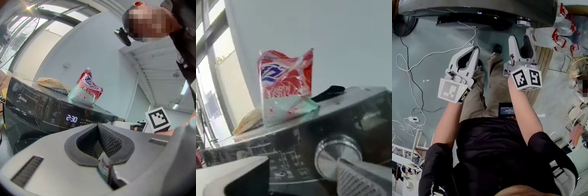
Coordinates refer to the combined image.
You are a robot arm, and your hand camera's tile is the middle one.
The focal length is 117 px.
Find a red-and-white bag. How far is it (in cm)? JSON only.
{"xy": [287, 83], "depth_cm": 28.2}
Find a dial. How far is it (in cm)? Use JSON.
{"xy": [338, 155], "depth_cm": 15.2}
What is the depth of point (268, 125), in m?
0.312
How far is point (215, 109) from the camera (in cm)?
181.9
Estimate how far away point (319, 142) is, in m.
0.168
